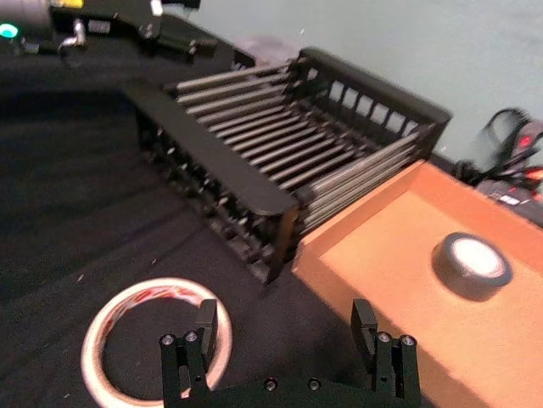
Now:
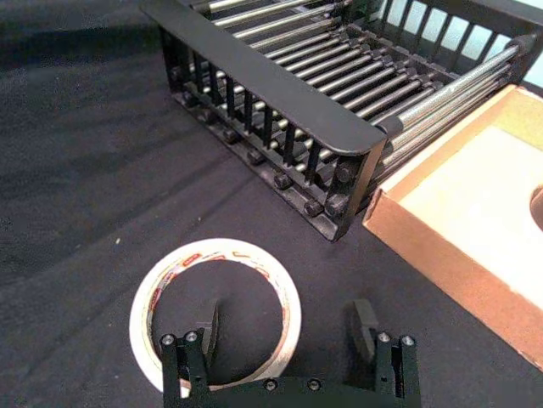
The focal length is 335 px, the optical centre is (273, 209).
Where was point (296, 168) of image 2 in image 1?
[238, 222]
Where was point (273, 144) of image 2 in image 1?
[223, 200]
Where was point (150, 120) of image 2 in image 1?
[120, 173]
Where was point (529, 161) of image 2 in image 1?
[436, 222]
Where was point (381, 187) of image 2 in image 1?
[302, 241]
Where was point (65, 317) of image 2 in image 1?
[25, 344]
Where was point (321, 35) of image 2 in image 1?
[276, 107]
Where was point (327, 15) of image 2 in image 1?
[282, 92]
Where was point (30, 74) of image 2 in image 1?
[14, 127]
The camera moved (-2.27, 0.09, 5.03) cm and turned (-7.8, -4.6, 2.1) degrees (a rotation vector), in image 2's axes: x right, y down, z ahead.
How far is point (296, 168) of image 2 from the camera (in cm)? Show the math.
In image 1: (238, 222)
Lens distortion: small
Corrected for the turn = (238, 222) rotated by (7.8, 4.6, -2.1) degrees = (265, 177)
Disparity in x = 265 - 296 = -31 px
Pixels from centre = 265 - 273 = -8 px
Depth = (focal length · move right - pixels from centre · move ahead) / disparity = (335 · (-2.27) - (-8) · 5.03) / (-31) = (-760.45 - (-40.24)) / (-31) = -720.21 / (-31) = 23.2 cm
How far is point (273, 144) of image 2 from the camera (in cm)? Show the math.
In image 1: (223, 200)
Lens distortion: small
Corrected for the turn = (223, 200) rotated by (7.8, 4.6, -2.1) degrees = (249, 156)
Disparity in x = 249 - 273 = -24 px
Pixels from centre = 249 - 273 = -24 px
Depth = (focal length · move right - pixels from centre · move ahead) / disparity = (335 · (-2.27) - (-24) · 5.03) / (-24) = (-760.45 - (-120.72)) / (-24) = -639.73 / (-24) = 26.7 cm
